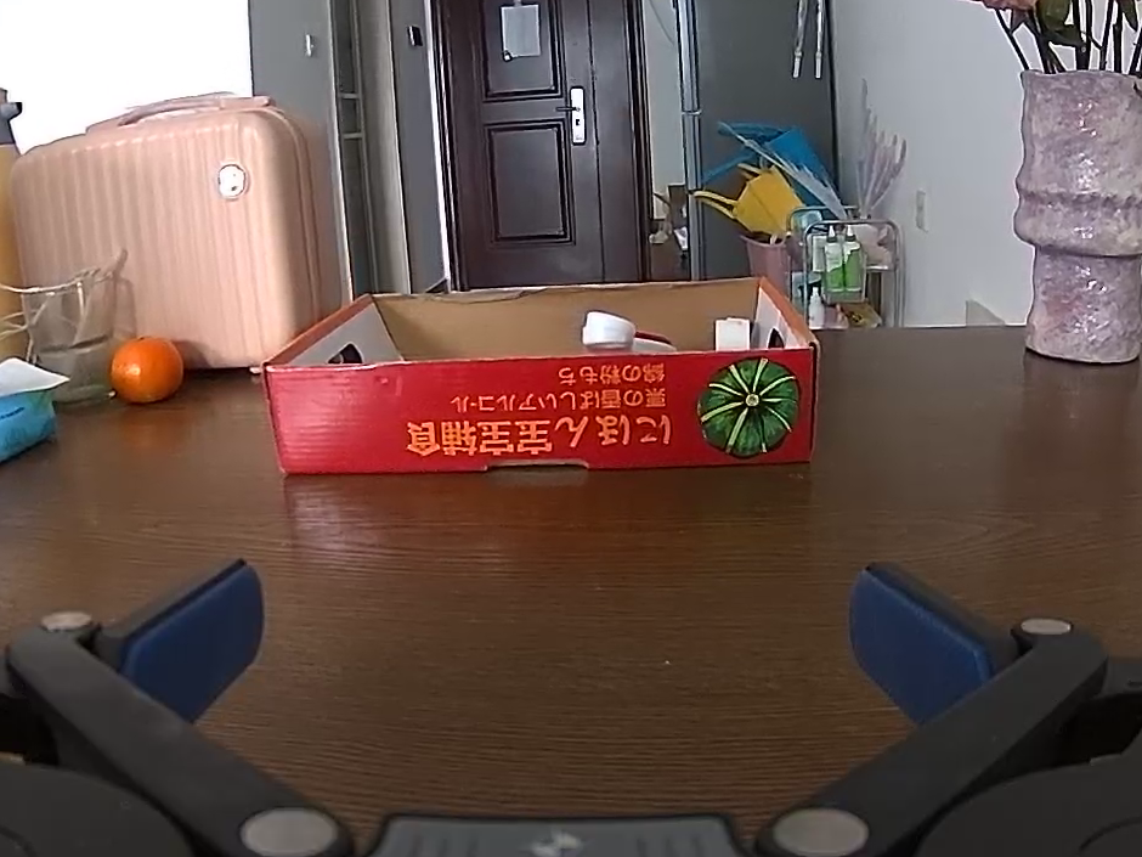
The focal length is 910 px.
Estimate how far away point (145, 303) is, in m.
0.772
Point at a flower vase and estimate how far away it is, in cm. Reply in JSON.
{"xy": [1092, 187], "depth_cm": 62.1}
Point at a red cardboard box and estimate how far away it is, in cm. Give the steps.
Location: (479, 379)
Edges: (266, 386), (814, 370)
Size in pixels = sqrt((814 - 266)**2 + (386 - 370)**2) = 548 px
True size ~ 32.3 cm
Depth = focal length * true size / size in pixels = 910 * 32.3 / 548 = 53.6 cm
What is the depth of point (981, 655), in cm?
9.0
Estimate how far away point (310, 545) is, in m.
0.448
